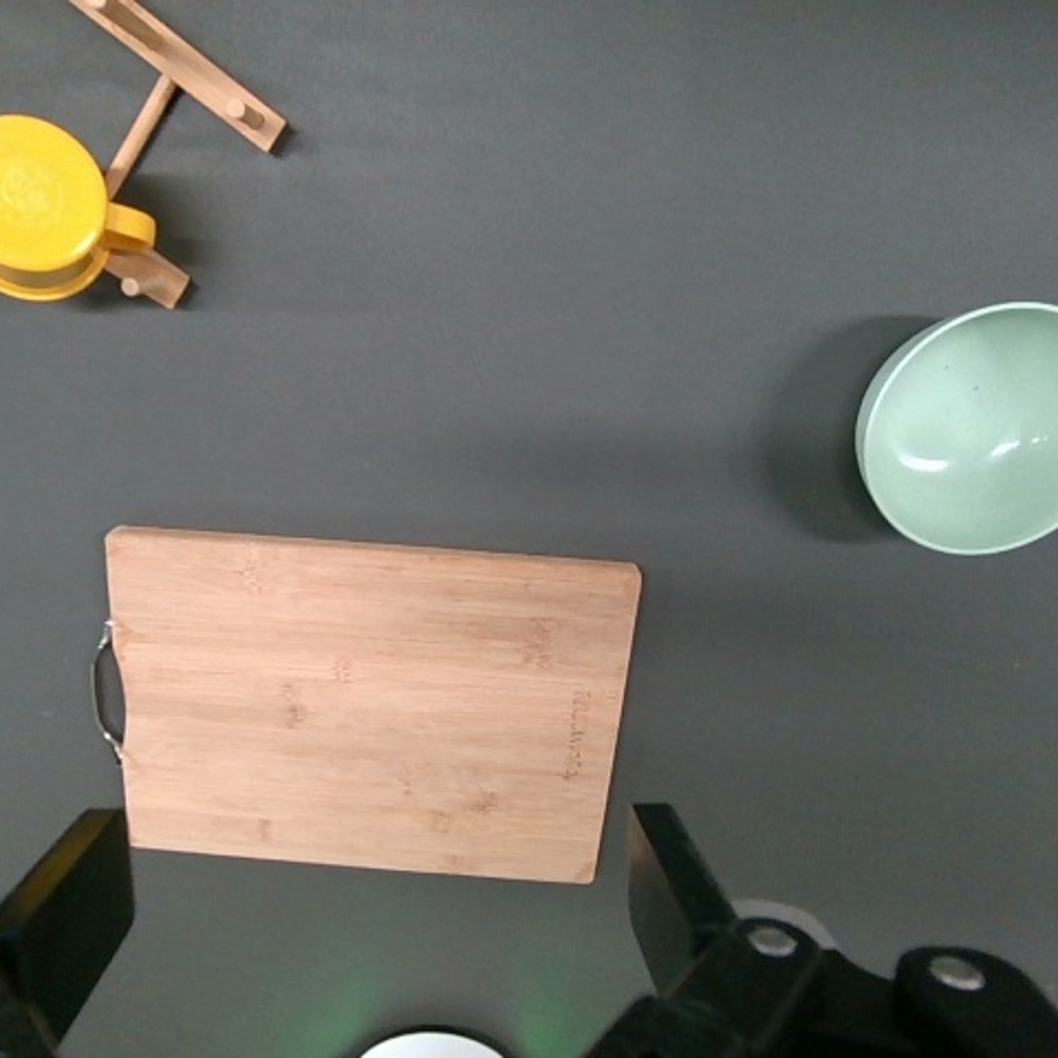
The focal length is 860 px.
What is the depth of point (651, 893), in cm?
13.4
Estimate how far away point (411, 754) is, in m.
0.57
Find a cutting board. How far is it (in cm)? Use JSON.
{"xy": [389, 706], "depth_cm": 55.6}
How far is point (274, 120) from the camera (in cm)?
44.1
